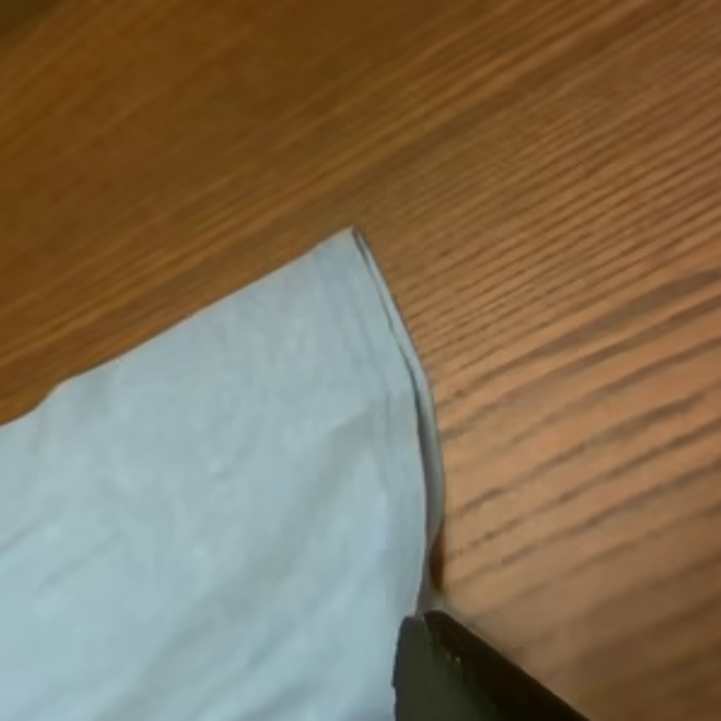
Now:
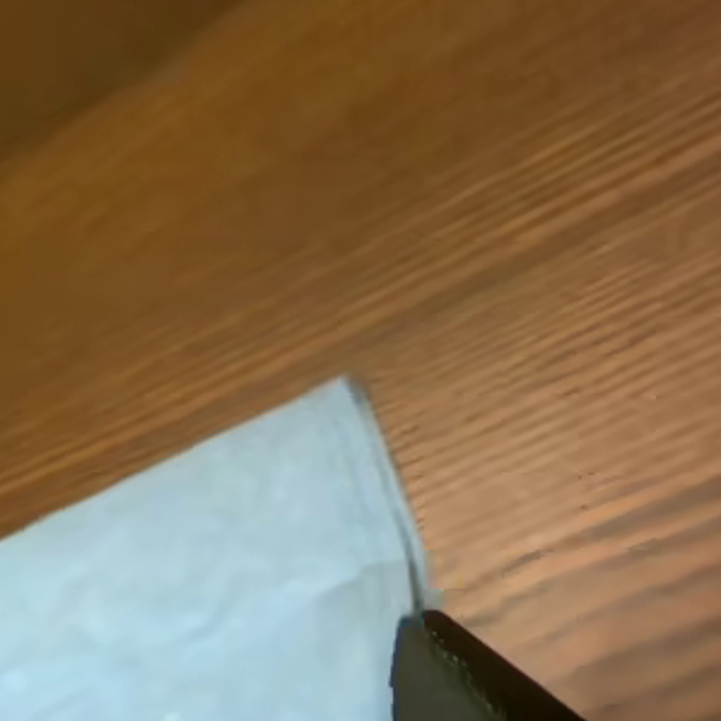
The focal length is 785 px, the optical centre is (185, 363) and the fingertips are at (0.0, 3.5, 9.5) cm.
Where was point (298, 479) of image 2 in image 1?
[307, 330]
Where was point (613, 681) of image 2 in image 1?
[568, 472]
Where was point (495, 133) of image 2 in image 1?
out of view
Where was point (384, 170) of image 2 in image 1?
[358, 32]
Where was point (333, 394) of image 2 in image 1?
[338, 249]
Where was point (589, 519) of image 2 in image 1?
[549, 334]
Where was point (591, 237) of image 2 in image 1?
[552, 80]
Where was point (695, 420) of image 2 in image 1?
[643, 238]
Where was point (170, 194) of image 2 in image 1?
[151, 72]
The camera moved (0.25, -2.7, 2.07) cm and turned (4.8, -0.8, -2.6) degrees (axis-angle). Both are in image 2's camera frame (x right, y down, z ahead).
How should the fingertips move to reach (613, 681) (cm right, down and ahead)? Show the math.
Same point in image 1: (568, 472)
Lens distortion: small
Without the rotation = (568, 472) rotated by (-4.8, 0.8, 2.6) degrees = (581, 559)
Shift in y = 559 - 681 = -122 px
Pixels from centre = 559 - 363 = 196 px
Depth = (focal length × move down - pixels from centre × move ahead) / shift = (785 × (-2.7) - 196 × 2.07) / (-122) = (-2119.5 - 405.72) / (-122) = -2525.22 / (-122) = 20.7 cm
Right of the camera ≈ 11.4 cm
Down from the camera ≈ 8.5 cm
Offset = (right, down, depth) - fingertips = (11.4, 8.5, 20.7) - (0.0, 3.5, 9.5) = (11.4, 5.0, 11.2) cm
Between the fingers? no
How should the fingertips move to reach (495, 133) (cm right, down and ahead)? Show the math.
Same point in image 1: out of view, so can't triangulate
Depth ≈ 26.6 cm
Right of the camera = (x - centre x) × depth / focal length = (495 - 185) × 26.6 / 785 = 10.5 cm
Down from the camera = (y - centre y) × depth / focal length = (133 - 363) × 26.6 / 785 = -7.8 cm
Offset = (right, down, depth) - fingertips = (10.5, -7.8, 26.6) - (0.0, 3.5, 9.5) = (10.5, -11.3, 17.1) cm
Between the fingers? no
